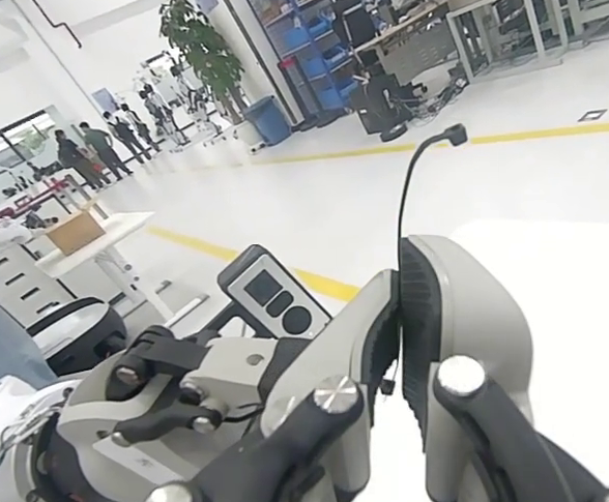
depth from camera for the spot at pixel 514,111
Roughly is fine. Reply in plain English. -> Maybe 10 ft.
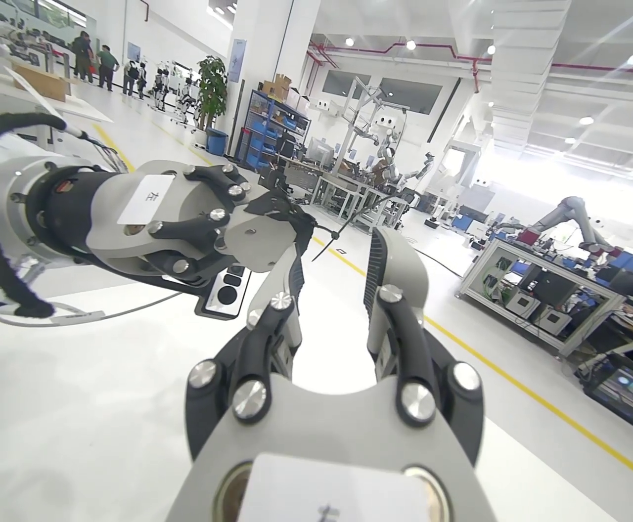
depth from camera for the spot at pixel 239,108
Roughly is fine. Reply in plain English. -> Maybe 16 ft.
